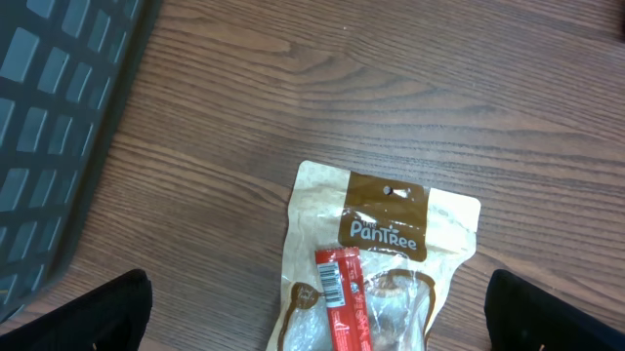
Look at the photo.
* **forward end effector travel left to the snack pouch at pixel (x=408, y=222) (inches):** 5.7
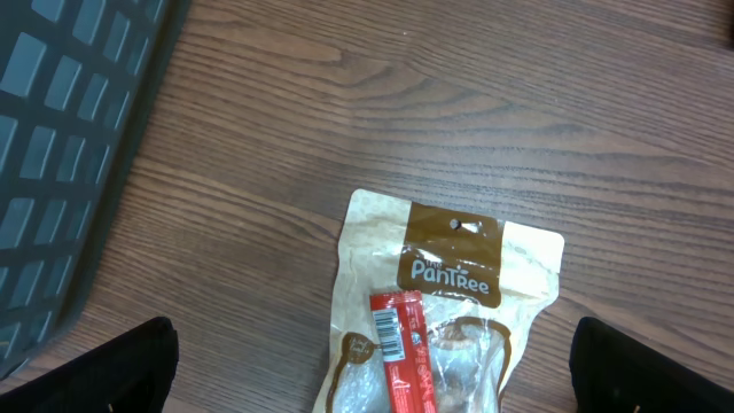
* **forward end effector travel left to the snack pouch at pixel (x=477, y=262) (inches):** 5.7
